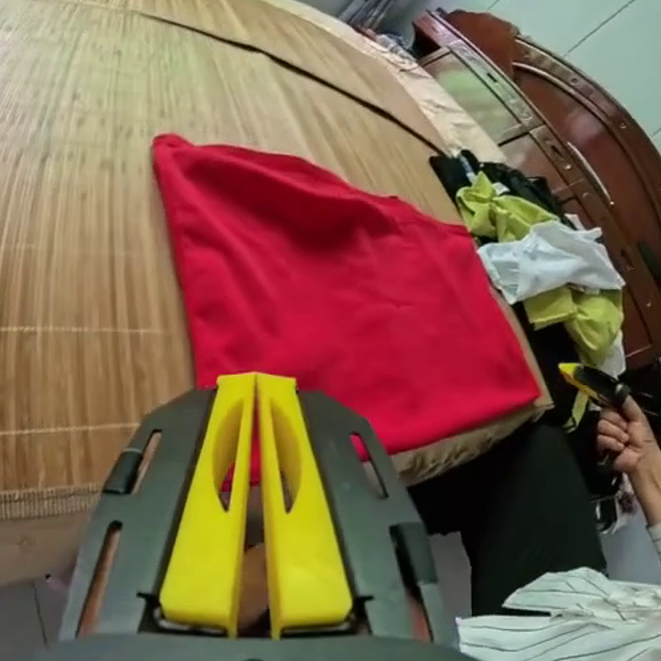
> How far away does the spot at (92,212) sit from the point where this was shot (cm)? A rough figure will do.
32
